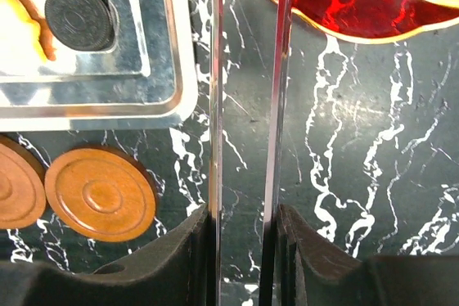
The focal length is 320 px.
Question: Any idea how wide the brown saucer @ 99,190 is? Measure in centimeters. Round it.
Answer: From the image, the width of the brown saucer @ 99,190 is estimated at 11 cm.

Question: what is distance of the brown saucer @ 99,190 to the camera
Measure in centimeters. Round it.
Answer: The z-distance from the camera to the brown saucer @ 99,190 is 32 cm.

